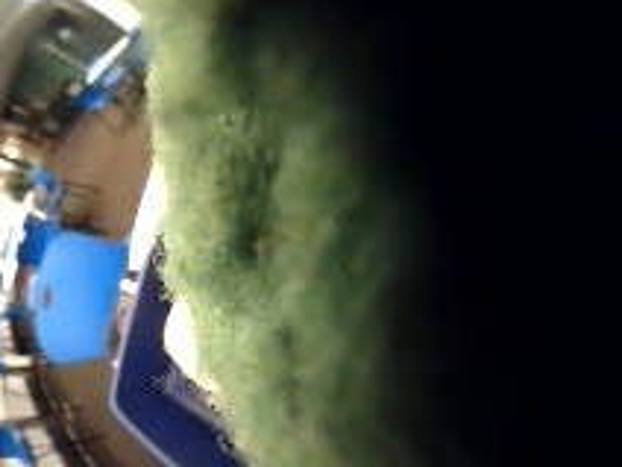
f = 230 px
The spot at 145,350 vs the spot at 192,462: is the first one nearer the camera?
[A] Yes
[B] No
B

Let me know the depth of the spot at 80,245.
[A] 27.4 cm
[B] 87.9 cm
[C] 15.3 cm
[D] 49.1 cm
D

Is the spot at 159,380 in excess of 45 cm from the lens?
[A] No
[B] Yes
A

